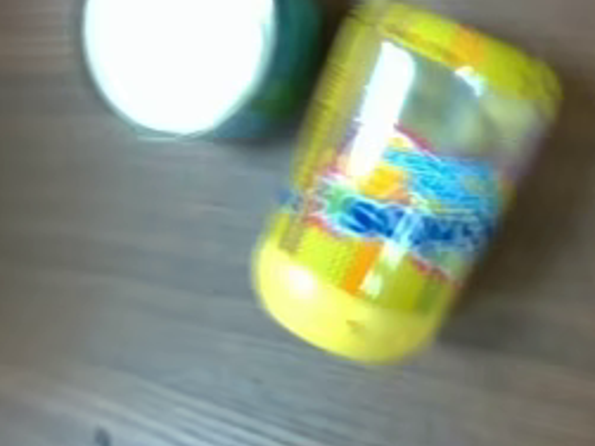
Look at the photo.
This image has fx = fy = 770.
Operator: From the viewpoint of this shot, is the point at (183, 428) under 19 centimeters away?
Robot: No.
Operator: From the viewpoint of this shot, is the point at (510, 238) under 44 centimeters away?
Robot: Yes.
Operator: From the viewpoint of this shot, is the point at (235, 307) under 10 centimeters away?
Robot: No.
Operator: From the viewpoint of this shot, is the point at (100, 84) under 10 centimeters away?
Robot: No.
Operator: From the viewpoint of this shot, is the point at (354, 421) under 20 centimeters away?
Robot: No.
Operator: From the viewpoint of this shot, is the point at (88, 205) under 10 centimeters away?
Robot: No.
